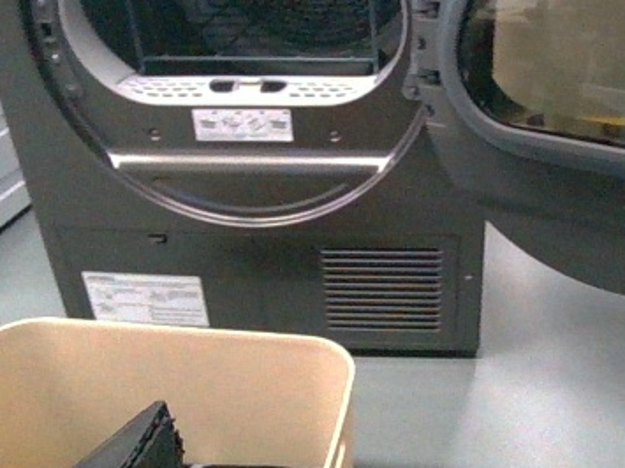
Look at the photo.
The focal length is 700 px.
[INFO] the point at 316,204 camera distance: 90 centimetres
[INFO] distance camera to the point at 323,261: 93 centimetres
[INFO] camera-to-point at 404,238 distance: 89 centimetres
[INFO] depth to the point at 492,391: 90 centimetres
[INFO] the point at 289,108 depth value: 86 centimetres
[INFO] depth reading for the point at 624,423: 82 centimetres
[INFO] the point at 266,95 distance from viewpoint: 88 centimetres
